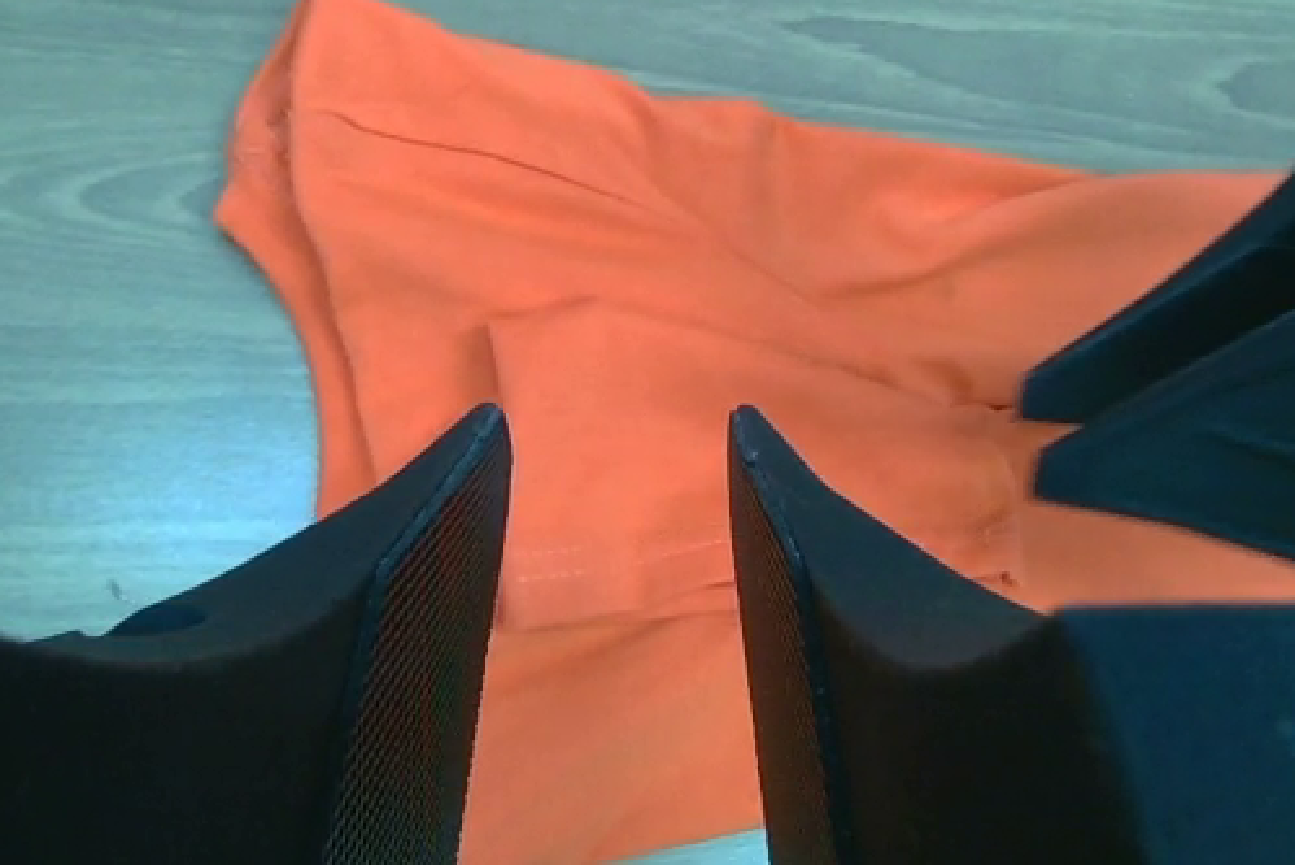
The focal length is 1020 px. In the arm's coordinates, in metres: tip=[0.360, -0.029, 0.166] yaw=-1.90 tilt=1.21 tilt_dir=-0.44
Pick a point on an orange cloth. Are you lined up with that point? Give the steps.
Orange cloth: at (478, 222)
Spot straight below the gripper: (484, 530)
Offset right in the picture ≈ -0.008 m
Offset up in the picture ≈ 0.086 m
Picture right, in the arm's axes = (cos(yaw), sin(yaw)) = (cos(-1.90), sin(-1.90)) = (-0.323, -0.946)
Picture up, in the arm's axes = (-sin(yaw), cos(yaw)) = (0.946, -0.323)
Move = offset right × picture right + offset up × picture up = -0.008 × (-0.323, -0.946) + 0.086 × (0.946, -0.323) = (0.084, -0.020) m
Goal = tip + move = (0.360, -0.029) + (0.084, -0.020) = (0.444, -0.049) m
Distance to move = √(0.084² + (-0.020)²) = 0.086 m
Lined up (within 0.02 m)? 0.086 ≥ 0.02, so no
